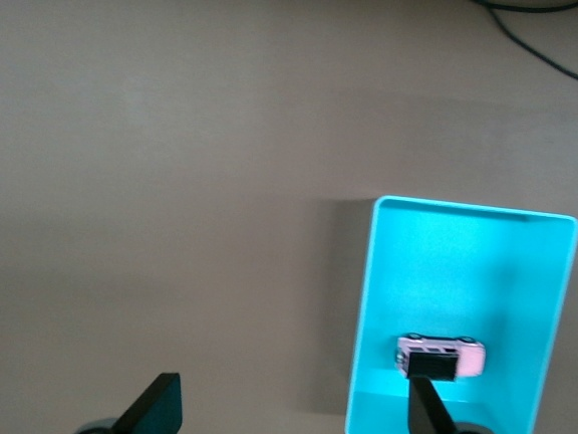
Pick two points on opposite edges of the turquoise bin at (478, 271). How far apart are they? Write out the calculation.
True size ≈ 24.2 cm
Edges: (360, 315), (554, 339)
Size in pixels = √((554 - 360)² + (339 - 315)²) = 195 px
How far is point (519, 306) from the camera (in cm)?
52.4
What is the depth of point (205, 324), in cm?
55.3
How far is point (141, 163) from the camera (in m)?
0.511
